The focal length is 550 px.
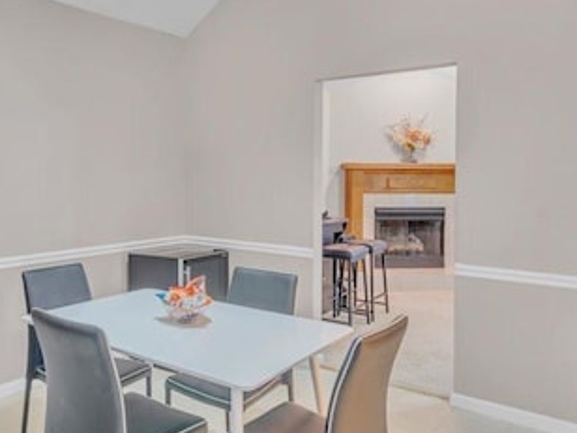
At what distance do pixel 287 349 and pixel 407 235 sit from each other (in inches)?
221

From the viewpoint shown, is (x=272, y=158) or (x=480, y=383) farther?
(x=272, y=158)

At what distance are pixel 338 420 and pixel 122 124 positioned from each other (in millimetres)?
2849

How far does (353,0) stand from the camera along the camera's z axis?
358 centimetres

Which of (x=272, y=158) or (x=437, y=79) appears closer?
(x=272, y=158)

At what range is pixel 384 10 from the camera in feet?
11.4

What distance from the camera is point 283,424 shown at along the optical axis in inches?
81.9

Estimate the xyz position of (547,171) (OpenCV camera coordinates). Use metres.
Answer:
(1.33, -0.25, 3.08)

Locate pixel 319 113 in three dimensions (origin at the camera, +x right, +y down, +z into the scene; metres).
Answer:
(0.19, -0.72, 3.84)

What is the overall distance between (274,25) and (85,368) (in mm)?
2928

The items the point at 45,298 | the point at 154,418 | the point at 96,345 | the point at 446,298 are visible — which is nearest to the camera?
the point at 96,345

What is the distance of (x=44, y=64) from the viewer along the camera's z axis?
3294mm

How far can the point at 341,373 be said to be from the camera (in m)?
1.73

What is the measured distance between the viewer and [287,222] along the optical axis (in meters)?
4.00

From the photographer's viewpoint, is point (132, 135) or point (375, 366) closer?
point (375, 366)

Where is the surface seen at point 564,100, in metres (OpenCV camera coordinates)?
(1.39, -0.61, 3.01)

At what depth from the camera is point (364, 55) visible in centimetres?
358

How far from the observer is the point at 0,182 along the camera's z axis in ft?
10.2

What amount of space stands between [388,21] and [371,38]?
0.14 metres

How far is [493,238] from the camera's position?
3.26 m

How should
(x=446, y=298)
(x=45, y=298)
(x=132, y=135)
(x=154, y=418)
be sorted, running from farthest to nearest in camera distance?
(x=446, y=298) > (x=132, y=135) > (x=45, y=298) > (x=154, y=418)

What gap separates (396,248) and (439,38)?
4.41m

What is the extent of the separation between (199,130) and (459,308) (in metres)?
2.30
